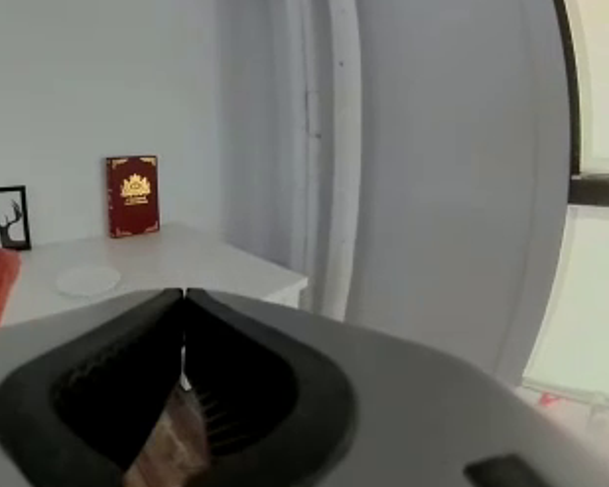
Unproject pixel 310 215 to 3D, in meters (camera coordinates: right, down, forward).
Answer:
(0.023, -0.097, 1.116)

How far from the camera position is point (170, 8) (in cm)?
78.0

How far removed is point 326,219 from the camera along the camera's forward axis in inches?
43.90

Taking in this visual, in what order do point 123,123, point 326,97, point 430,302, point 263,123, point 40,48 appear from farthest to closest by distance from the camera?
point 263,123, point 430,302, point 326,97, point 123,123, point 40,48

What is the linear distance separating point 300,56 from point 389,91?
330 mm

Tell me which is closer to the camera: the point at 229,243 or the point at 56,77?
the point at 56,77

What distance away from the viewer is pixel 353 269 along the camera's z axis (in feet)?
4.06

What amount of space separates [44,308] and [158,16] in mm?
1006

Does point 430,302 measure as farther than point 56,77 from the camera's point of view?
Yes

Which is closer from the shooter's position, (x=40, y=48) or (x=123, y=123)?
(x=40, y=48)

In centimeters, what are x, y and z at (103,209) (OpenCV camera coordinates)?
(-64.0, -7.7, 82.4)

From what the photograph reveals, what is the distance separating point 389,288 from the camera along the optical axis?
3.870 feet

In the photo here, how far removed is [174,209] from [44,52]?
721 mm

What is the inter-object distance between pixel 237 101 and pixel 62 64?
0.72 metres

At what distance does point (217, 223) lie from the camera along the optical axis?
1.22m

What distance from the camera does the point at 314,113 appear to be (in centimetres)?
98.2

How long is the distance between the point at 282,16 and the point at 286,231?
1001mm

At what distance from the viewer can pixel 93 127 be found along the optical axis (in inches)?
28.06

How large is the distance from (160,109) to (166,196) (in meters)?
0.32

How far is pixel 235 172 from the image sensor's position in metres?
1.22

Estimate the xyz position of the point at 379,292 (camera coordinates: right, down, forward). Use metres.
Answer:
(0.278, 0.185, 1.207)

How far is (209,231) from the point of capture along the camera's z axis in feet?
3.92

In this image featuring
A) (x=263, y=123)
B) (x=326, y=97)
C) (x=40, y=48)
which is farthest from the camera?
(x=263, y=123)
